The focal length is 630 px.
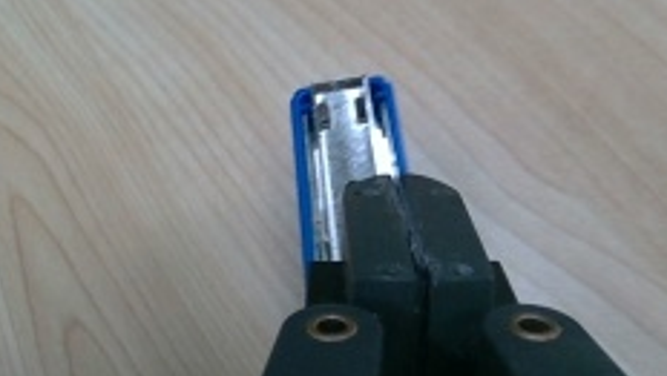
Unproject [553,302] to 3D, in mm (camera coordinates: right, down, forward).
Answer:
(55, 29, 154)

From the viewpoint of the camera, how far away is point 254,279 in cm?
16.9

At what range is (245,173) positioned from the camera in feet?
0.615

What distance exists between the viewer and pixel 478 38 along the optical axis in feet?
0.668

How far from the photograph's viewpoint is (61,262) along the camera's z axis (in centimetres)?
18.0

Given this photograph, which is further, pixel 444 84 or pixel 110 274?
pixel 444 84

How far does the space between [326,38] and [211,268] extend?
3.50 inches

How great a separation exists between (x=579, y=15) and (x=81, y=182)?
0.550 ft

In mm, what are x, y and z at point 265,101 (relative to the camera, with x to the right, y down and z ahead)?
(-22, -28, 202)

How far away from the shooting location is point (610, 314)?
0.151 meters

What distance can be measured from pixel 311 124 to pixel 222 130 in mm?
67

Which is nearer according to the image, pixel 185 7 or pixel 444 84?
pixel 444 84

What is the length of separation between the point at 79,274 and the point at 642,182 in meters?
0.158

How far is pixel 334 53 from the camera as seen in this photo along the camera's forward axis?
8.24 inches

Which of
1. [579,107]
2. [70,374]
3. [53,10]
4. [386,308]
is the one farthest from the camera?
[53,10]

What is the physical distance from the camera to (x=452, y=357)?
77 millimetres

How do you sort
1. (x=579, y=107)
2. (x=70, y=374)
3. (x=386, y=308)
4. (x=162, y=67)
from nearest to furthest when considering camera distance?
(x=386, y=308)
(x=70, y=374)
(x=579, y=107)
(x=162, y=67)

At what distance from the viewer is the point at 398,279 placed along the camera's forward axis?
78mm

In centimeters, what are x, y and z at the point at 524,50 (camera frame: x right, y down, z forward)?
(6.1, -4.4, 19.9)

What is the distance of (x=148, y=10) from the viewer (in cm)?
23.3

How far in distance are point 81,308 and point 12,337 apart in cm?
2.0

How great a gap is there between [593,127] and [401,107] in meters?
0.057
